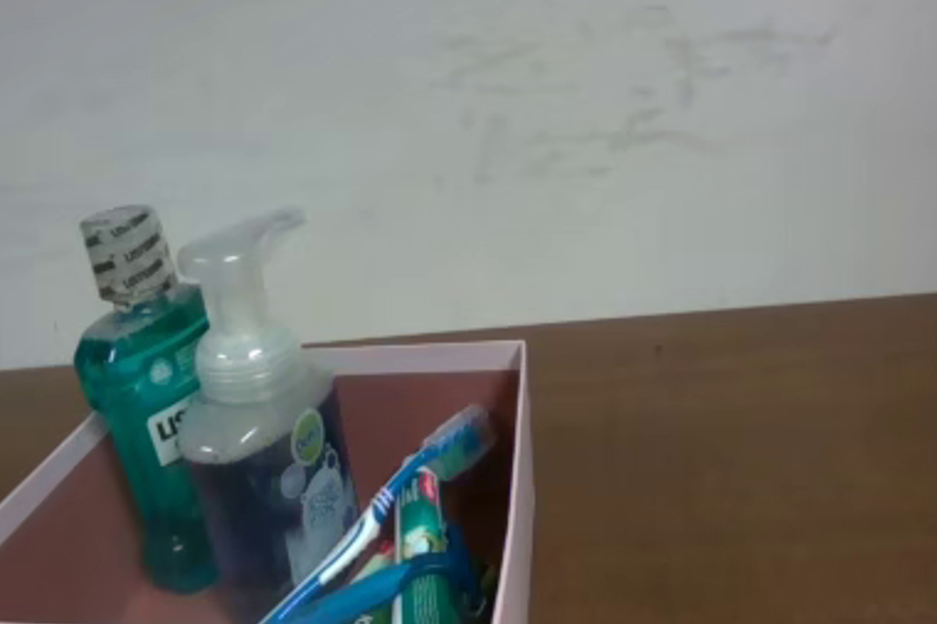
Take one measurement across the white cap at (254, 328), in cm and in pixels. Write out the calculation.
True size: about 7.0 cm
Endpoints: (240, 222), (264, 398)
Size in the image = sqrt((264 - 240)^2 + (398 - 222)^2) = 178 px
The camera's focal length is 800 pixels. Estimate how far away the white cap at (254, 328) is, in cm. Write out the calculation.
Depth = focal length * true size / size in the image = 800 * 7.0 / 178 = 31.5 cm
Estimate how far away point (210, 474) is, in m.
0.32
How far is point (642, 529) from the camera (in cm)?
39.2
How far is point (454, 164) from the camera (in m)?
0.58
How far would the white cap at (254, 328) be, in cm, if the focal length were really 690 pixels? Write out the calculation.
Depth = focal length * true size / size in the image = 690 * 7.0 / 178 = 27.1 cm
